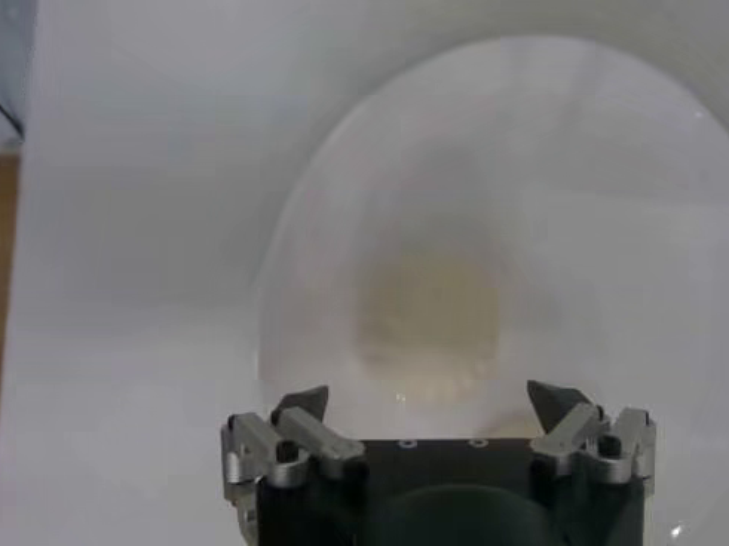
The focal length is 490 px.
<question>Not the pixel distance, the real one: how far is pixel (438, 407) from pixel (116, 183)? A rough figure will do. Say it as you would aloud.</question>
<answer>Twenty centimetres</answer>
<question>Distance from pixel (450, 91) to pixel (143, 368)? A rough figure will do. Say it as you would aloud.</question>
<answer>Twenty-one centimetres</answer>
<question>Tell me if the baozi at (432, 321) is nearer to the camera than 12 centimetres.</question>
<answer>No</answer>
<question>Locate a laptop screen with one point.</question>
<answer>Not in the image</answer>
